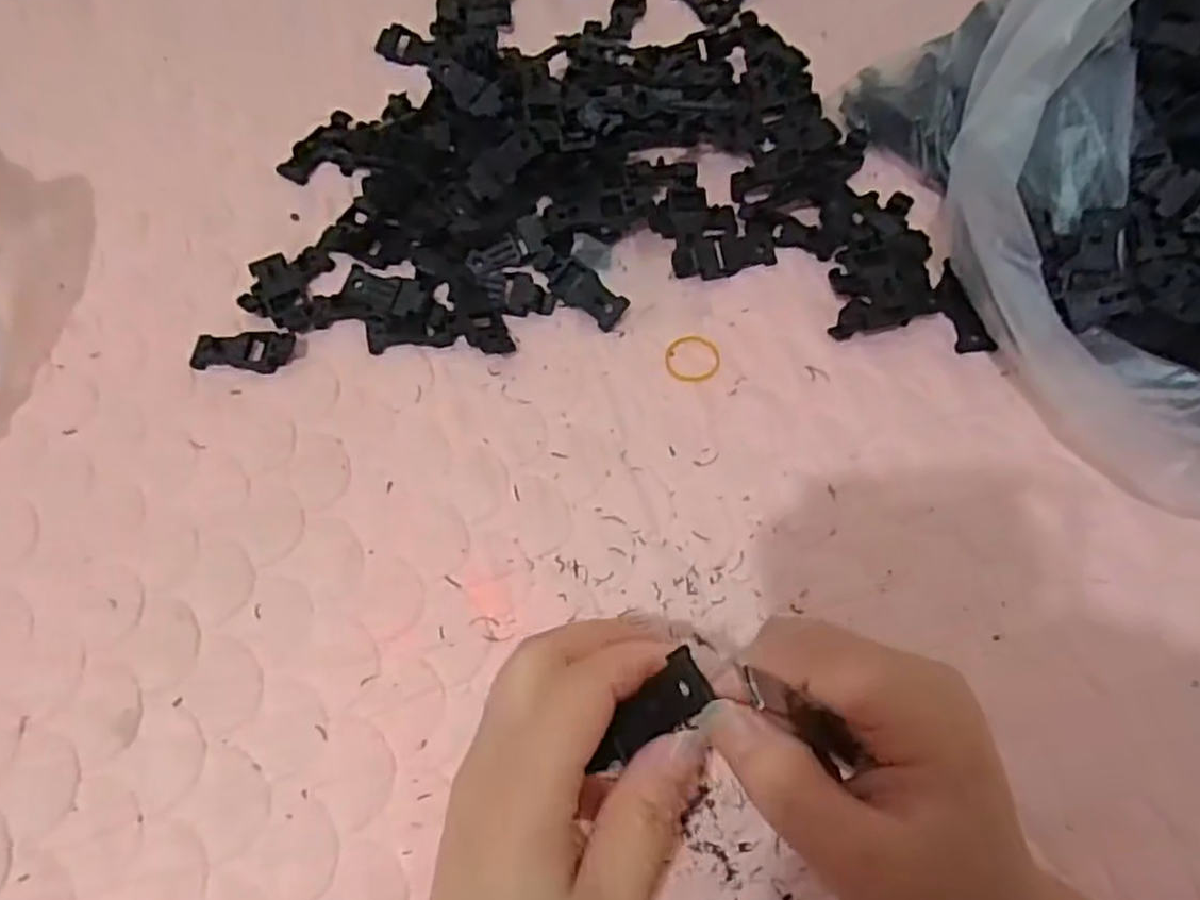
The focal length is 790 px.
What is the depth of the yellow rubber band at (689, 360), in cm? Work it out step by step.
Endpoints: (663, 359), (721, 359)
Actual size ~ 2.9 cm
Apparent size = 721 - 663 = 58 px
Depth = focal length * actual size / apparent size = 790 * 2.9 / 58 = 39.5 cm
